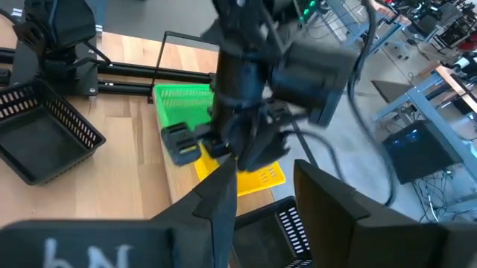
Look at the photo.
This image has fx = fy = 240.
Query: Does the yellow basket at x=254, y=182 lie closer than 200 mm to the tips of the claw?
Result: no
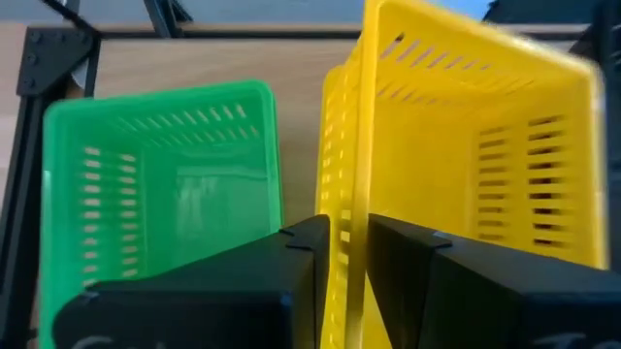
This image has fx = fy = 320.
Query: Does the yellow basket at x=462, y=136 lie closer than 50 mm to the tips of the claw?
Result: no
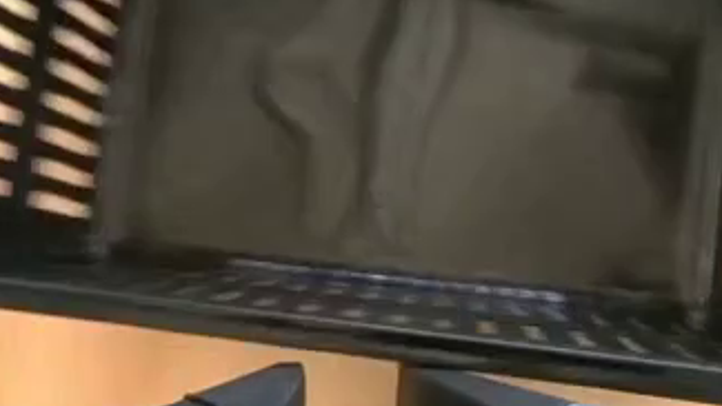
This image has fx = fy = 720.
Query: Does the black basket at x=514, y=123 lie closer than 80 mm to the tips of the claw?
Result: no
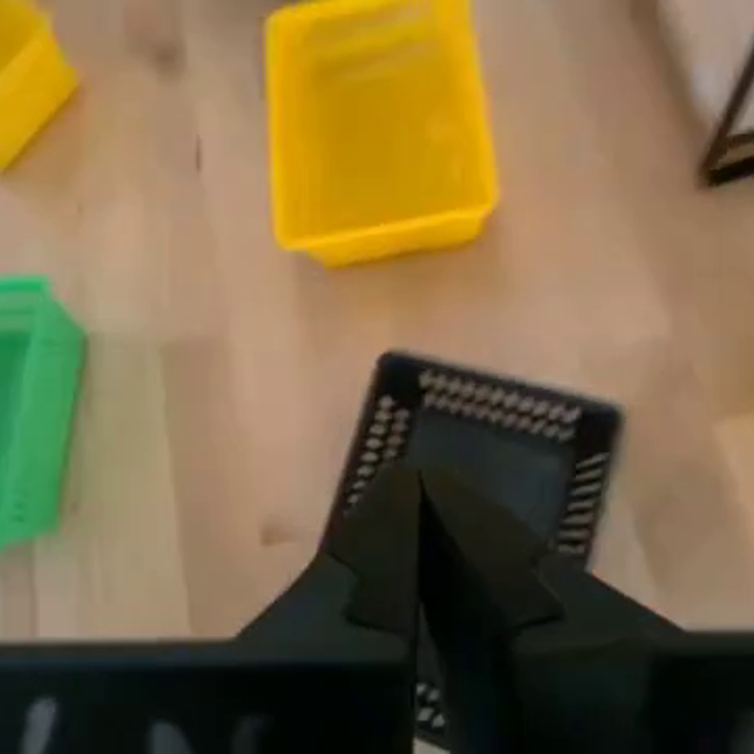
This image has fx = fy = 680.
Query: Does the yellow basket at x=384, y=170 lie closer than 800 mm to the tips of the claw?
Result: yes
